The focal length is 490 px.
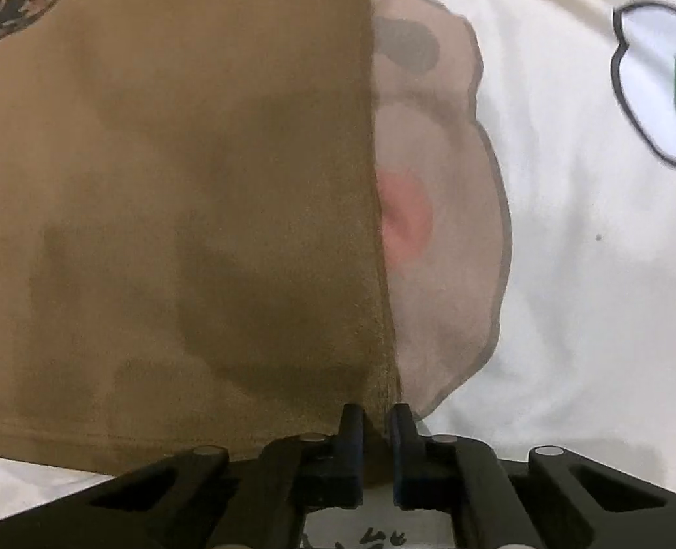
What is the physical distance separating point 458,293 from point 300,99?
0.10 meters

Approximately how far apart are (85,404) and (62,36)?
20.4 cm

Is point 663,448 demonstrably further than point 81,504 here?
Yes

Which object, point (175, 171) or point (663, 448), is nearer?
point (663, 448)

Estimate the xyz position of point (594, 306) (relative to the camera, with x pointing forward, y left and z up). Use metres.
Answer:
(0.151, -0.087, -0.010)

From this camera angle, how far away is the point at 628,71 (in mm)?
159

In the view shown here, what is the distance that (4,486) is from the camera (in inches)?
7.27

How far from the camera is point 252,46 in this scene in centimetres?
19.2

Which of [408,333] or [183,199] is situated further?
[183,199]

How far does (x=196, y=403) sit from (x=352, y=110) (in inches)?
4.76

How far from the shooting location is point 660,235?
0.15m

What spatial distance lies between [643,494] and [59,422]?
0.663ft

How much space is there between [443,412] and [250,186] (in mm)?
108

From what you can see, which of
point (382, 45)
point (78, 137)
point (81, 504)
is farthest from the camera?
point (78, 137)

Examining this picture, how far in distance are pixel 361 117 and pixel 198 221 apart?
0.07 meters

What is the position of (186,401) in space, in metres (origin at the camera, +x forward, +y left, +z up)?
(0.165, 0.054, -0.044)

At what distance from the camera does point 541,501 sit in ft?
0.24

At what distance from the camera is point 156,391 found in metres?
0.17

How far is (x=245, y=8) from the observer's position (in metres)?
0.20

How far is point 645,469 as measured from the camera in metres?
0.14

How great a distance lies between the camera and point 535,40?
169 mm

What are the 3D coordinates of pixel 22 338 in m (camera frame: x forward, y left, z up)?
(0.193, 0.149, -0.027)

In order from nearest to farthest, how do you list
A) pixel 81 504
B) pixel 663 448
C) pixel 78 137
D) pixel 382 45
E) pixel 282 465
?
pixel 81 504 < pixel 282 465 < pixel 663 448 < pixel 382 45 < pixel 78 137
